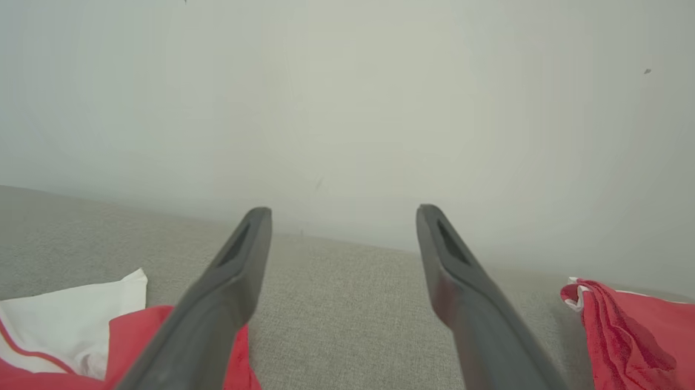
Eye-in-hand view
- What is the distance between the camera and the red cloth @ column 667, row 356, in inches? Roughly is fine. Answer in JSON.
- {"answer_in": 8}
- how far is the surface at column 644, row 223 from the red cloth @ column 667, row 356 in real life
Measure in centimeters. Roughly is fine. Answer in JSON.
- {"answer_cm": 35}
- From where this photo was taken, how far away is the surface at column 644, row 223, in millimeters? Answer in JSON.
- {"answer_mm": 460}
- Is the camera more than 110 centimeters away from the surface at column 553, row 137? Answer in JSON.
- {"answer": false}
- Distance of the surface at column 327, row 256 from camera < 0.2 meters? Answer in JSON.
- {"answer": false}
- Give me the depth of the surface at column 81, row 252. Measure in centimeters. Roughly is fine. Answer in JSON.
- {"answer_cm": 36}
